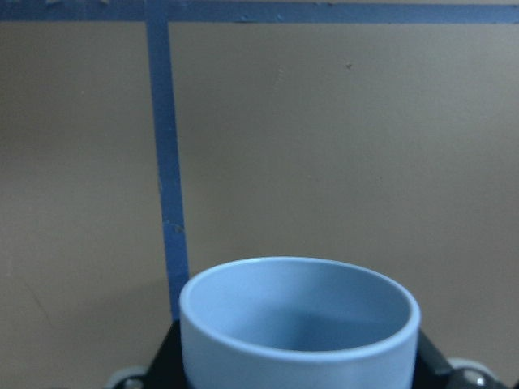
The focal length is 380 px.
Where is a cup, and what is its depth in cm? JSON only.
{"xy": [272, 322], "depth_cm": 16.3}
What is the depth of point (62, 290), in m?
0.172
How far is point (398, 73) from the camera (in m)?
0.195
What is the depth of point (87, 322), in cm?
17.4
